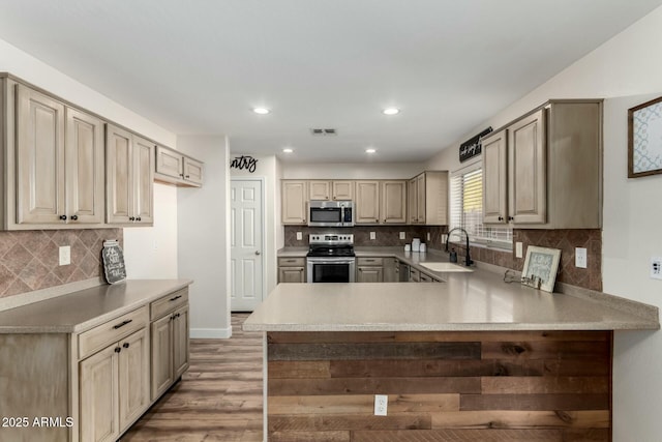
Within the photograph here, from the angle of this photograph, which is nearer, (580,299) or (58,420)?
(58,420)

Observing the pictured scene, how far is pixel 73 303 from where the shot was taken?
2076 millimetres

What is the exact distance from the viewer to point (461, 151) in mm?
3934

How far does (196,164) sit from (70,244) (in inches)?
64.0

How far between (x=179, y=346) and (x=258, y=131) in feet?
7.56

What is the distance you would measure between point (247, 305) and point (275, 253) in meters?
0.94

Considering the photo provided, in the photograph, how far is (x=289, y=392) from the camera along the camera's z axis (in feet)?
5.91

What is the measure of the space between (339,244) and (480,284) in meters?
3.20

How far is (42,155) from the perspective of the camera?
5.98 ft

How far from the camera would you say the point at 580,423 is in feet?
5.93

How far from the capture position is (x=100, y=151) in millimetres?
2281

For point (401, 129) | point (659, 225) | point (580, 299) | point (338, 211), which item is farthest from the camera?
point (338, 211)

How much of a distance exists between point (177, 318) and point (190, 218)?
1503mm

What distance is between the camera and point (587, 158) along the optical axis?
190cm

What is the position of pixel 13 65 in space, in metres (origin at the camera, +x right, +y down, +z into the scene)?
(-1.85, -0.91, 1.96)

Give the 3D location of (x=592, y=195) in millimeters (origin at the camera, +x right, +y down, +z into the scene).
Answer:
(1480, -147, 1898)

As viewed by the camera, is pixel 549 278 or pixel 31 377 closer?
pixel 31 377

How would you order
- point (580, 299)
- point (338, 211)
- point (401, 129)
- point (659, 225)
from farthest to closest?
1. point (338, 211)
2. point (401, 129)
3. point (580, 299)
4. point (659, 225)

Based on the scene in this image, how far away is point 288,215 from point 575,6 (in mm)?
4477

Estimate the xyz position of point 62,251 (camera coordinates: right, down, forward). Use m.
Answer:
(-1.85, 0.21, 2.31)

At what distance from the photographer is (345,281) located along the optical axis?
501 cm

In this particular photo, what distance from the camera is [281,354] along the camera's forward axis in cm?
181
